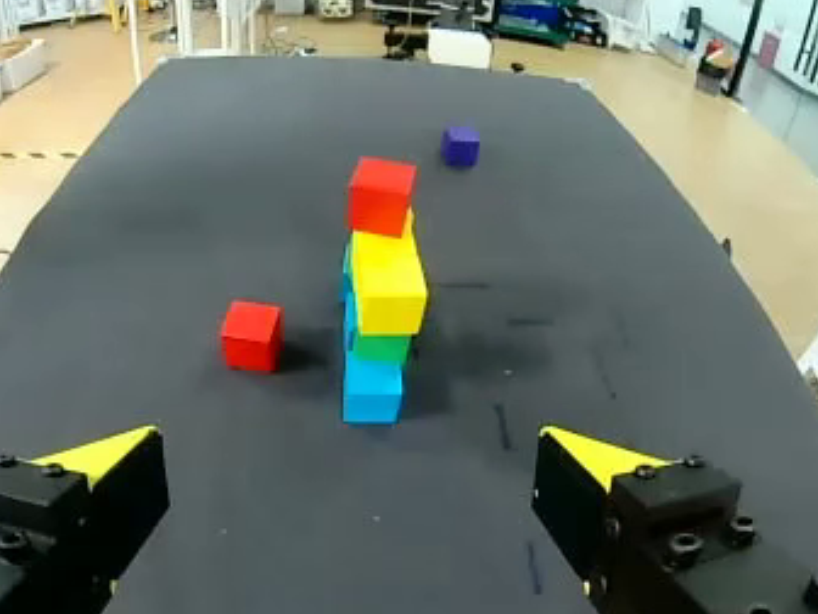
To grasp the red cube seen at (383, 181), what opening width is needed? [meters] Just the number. 0.032
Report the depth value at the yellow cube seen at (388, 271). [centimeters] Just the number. 25.3
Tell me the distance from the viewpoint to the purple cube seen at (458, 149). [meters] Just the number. 0.509
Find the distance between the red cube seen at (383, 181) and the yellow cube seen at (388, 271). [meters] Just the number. 0.047
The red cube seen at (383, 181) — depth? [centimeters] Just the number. 26.2
